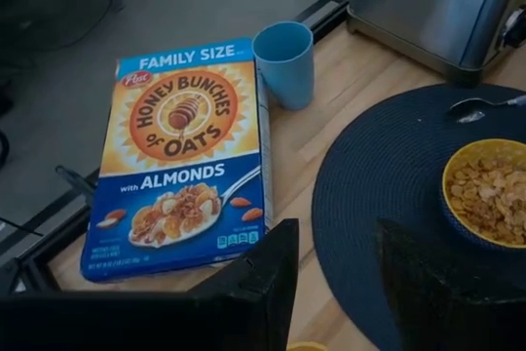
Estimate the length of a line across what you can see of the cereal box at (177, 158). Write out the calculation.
Actual size ≈ 20.8 cm
Edge pixels: (100, 170), (268, 145)
Size in the image = √((268 - 100)² + (170 - 145)²) = 170 px
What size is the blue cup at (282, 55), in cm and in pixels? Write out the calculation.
Actual size ≈ 11.2 cm
Edge pixels: (282, 21), (282, 106)
Size in the image = 106 - 21 = 85 px
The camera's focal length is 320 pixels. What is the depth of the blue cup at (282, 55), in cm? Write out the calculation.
Distance from the camera = focal length × actual size / size in the image = 320 × 11.2 / 85 = 42.2 cm
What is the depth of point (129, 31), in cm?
213.5
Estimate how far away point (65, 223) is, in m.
0.406
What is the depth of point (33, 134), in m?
1.737
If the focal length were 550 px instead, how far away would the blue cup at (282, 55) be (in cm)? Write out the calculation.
Distance from the camera = focal length × actual size / size in the image = 550 × 11.2 / 85 = 72.5 cm
